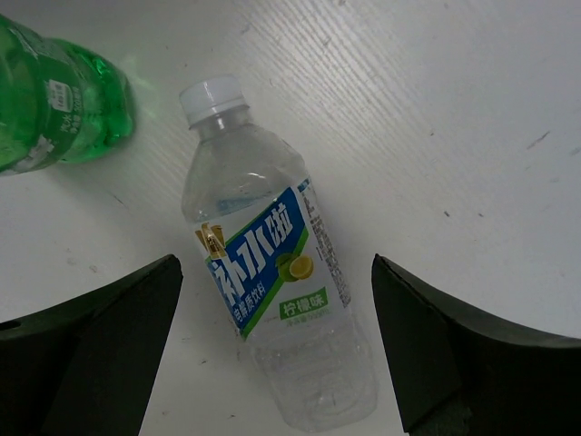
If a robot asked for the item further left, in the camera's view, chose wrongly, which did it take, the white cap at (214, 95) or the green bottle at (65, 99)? the white cap
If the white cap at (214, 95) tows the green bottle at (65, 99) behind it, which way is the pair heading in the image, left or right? right
